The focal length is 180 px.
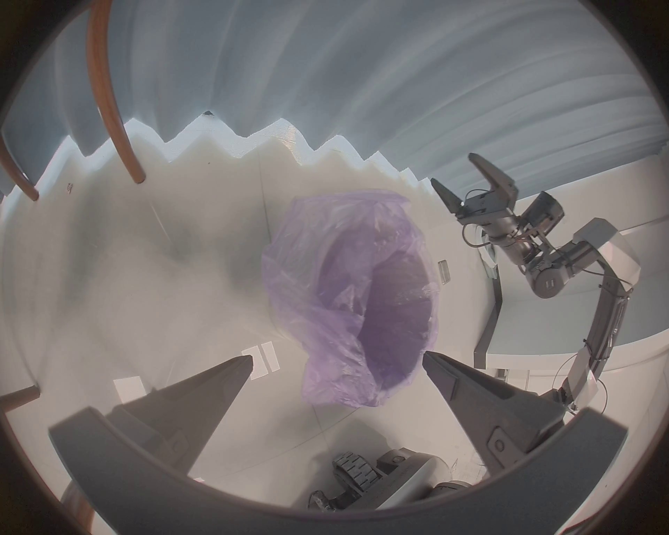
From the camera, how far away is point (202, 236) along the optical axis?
0.996 feet

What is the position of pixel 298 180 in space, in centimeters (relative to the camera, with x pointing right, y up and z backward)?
(-9.7, 23.7, -45.3)

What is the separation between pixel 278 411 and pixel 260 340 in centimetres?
16.4

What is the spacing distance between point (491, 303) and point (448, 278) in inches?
48.13

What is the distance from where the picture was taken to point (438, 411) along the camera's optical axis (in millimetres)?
643

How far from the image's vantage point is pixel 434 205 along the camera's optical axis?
951 millimetres

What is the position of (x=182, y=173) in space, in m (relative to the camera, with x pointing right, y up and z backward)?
(-0.325, 0.202, -0.287)

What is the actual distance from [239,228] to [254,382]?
31.4 centimetres

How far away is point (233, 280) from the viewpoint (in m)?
0.327

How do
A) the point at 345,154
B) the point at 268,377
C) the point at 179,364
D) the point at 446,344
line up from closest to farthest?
1. the point at 179,364
2. the point at 268,377
3. the point at 345,154
4. the point at 446,344

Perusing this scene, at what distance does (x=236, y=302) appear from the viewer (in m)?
0.323

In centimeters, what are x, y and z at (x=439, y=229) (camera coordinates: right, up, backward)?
(58.9, 22.1, -92.2)

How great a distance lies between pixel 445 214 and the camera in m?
1.031

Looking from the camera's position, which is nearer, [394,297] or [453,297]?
[394,297]

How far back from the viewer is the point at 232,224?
0.341 meters

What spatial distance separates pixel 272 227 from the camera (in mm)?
393

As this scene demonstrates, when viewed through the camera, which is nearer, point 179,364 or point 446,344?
point 179,364

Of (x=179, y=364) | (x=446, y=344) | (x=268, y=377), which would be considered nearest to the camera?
(x=179, y=364)

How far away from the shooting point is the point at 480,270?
1.377 m

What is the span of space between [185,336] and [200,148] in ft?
1.339

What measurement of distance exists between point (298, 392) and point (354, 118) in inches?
30.26

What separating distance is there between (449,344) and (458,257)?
0.564 m

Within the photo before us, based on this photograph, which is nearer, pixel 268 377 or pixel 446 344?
pixel 268 377
